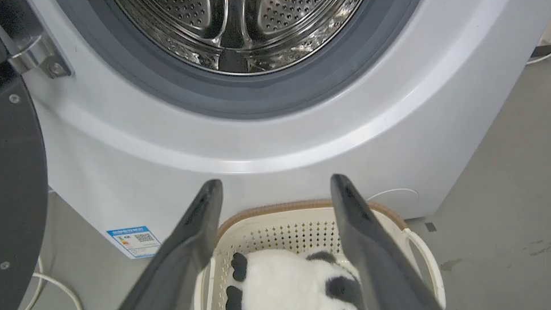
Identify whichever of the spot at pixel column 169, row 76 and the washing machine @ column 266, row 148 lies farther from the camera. The washing machine @ column 266, row 148 is the farther one.
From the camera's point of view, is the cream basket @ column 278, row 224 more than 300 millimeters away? yep
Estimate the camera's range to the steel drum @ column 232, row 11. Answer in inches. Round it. Its depth is about 24 inches.
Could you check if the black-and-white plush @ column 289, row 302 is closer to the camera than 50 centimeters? yep
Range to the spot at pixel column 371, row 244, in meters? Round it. Around 0.07 meters.
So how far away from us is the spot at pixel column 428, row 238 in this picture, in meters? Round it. The camera is 0.55 meters from the spot at pixel column 428, row 238.
